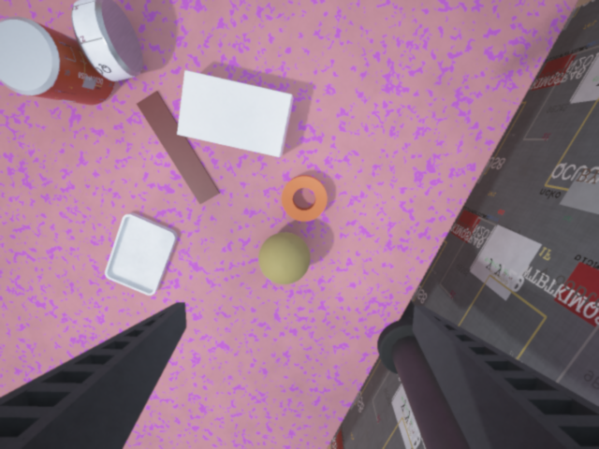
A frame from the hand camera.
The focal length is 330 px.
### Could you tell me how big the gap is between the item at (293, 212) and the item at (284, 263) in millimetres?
19 mm

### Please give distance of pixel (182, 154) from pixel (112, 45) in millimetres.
146 mm

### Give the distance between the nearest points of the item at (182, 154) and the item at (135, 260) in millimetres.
58 mm

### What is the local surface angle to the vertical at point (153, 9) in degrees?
90 deg

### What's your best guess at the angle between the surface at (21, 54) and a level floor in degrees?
0 deg

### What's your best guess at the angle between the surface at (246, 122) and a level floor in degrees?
0 deg

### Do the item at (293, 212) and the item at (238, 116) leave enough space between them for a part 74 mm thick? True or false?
false

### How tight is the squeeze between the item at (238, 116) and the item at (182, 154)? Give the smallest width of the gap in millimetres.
5 mm

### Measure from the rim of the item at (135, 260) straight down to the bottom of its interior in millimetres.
8 mm

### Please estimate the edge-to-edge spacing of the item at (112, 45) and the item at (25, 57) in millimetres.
9 mm

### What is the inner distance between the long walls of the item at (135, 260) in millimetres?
74 mm

